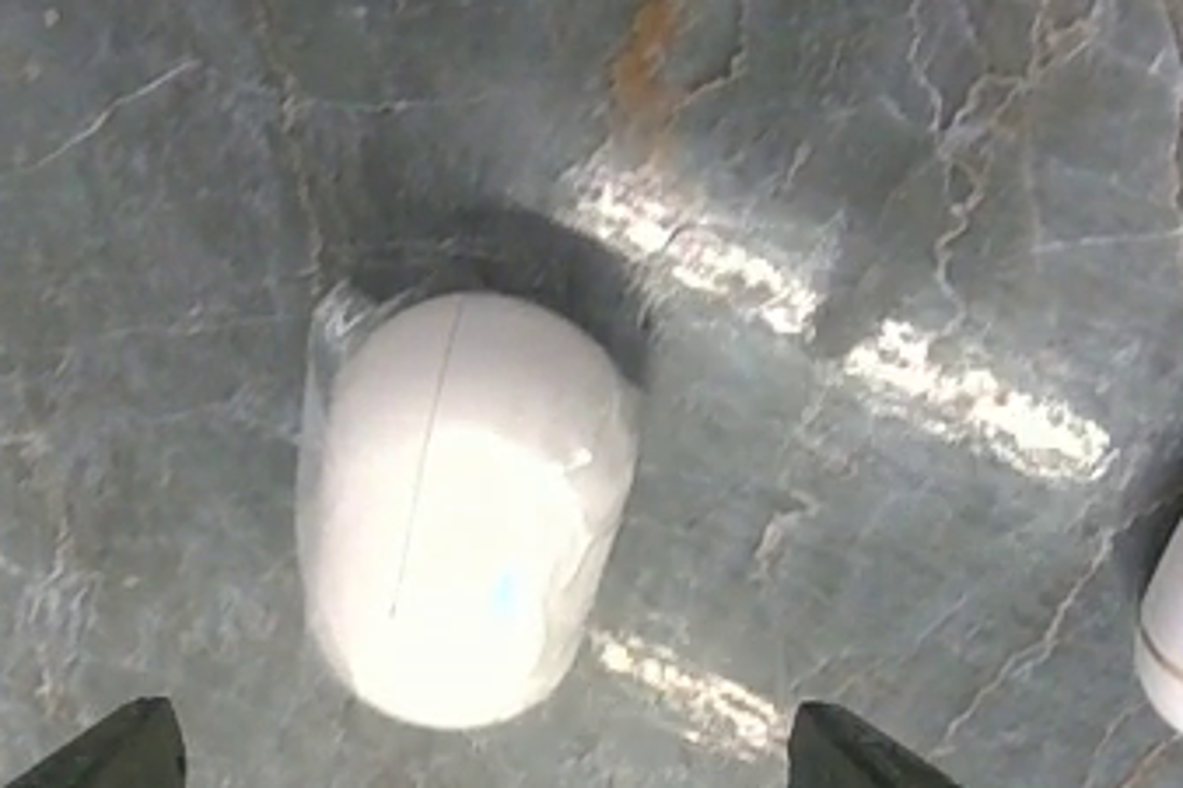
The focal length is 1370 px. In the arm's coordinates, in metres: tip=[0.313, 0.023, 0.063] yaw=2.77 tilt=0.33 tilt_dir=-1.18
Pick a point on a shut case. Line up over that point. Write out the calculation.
Shut case: at (467, 506)
Spot straight below the gripper: (536, 571)
Offset right in the image ≈ -0.009 m
Offset up in the image ≈ 0.009 m
Image right, in the arm's axes = (cos(yaw), sin(yaw)) = (cos(2.77), sin(2.77)) = (-0.932, 0.363)
Image up, in the arm's axes = (-sin(yaw), cos(yaw)) = (-0.363, -0.932)
Move = offset right · image right + offset up · image up = -0.009 · (-0.932, 0.363) + 0.009 · (-0.363, -0.932) = (0.005, -0.012) m
Goal = tip + move = (0.313, 0.023) + (0.005, -0.012) = (0.318, 0.011) m
Distance to move = √(0.005² + (-0.012)²) = 0.013 m
Lined up before the move (within 0.02 m)? 0.013 < 0.02, so yes
